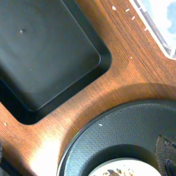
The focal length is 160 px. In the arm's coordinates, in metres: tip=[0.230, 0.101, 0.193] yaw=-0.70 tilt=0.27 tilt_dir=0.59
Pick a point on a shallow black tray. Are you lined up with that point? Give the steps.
Shallow black tray: at (31, 54)
Spot straight below the gripper: (71, 85)
Gap right in the picture ≈ -0.071 m
Gap up in the picture ≈ 0.055 m
Picture right, in the arm's axes = (cos(yaw), sin(yaw)) = (cos(-0.70), sin(-0.70)) = (0.765, -0.644)
Picture up, in the arm's axes = (-sin(yaw), cos(yaw)) = (0.644, 0.765)
Move = gap right · picture right + gap up · picture up = -0.071 · (0.765, -0.644) + 0.055 · (0.644, 0.765) = (-0.019, 0.088) m
New position = tip + move = (0.230, 0.101) + (-0.019, 0.088) = (0.211, 0.189) m
Distance to move = √((-0.019)² + 0.088²) = 0.090 m
Lined up (within 0.02 m)? 0.090 ≥ 0.02, so no
